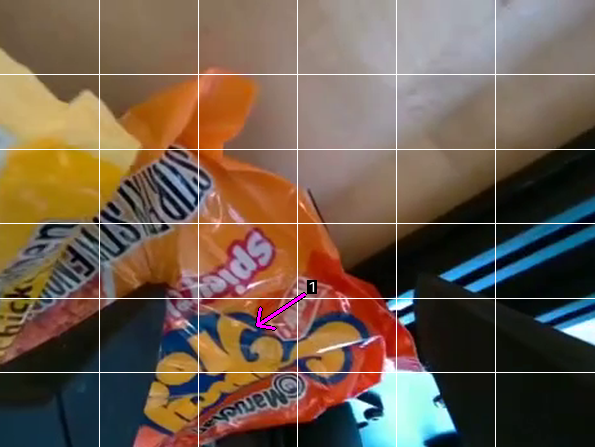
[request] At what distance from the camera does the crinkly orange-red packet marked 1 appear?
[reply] about 10 centimeters
